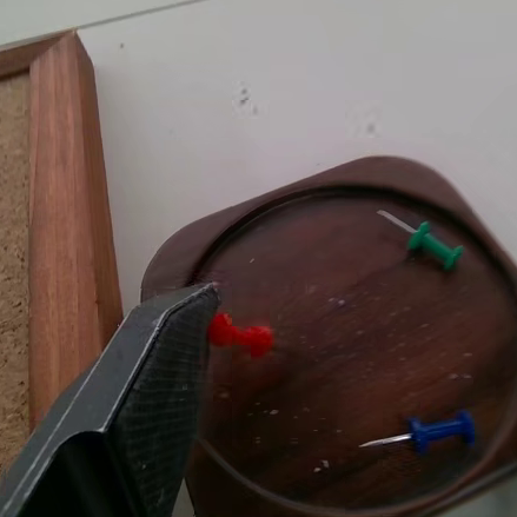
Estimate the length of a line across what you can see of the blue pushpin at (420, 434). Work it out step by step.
True span: about 2.5 cm
Opposite edges: (361, 444), (474, 426)
Span in the image = sqrt((474 - 361)^2 + (444 - 426)^2) = 114 px
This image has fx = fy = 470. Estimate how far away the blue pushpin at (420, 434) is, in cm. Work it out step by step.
Distance = focal length * true span / span in the image = 470 * 2.5 / 114 = 10.3 cm
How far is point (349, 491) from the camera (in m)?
0.099
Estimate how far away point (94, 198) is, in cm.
14.2
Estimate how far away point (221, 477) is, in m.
0.099
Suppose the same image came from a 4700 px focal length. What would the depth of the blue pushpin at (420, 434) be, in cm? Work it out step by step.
Distance = focal length * true span / span in the image = 4700 * 2.5 / 114 = 103.1 cm
